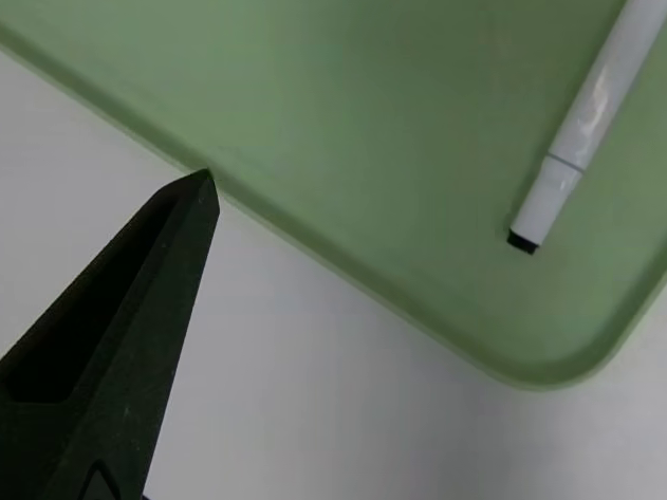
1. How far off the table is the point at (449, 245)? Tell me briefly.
Relative to the table, the height of the point at (449, 245) is 0 millimetres.
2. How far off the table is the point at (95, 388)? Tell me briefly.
Relative to the table, the height of the point at (95, 388) is 210 millimetres.
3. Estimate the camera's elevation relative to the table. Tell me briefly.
The lens's height over the table is 276 millimetres.
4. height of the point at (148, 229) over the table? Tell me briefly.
Measured up from the table, the point at (148, 229) is at 183 millimetres.
